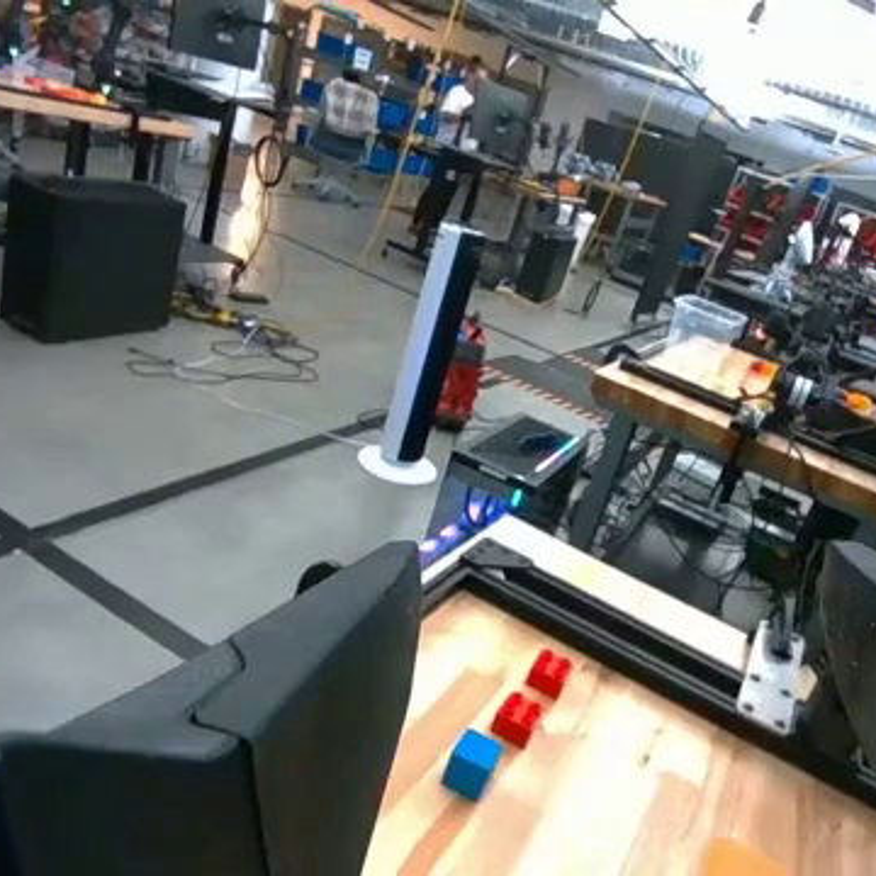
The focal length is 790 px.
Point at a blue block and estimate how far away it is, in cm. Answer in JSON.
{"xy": [473, 757], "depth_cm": 54.2}
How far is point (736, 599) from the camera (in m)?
2.393
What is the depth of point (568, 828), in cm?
55.2
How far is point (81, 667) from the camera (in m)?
1.713
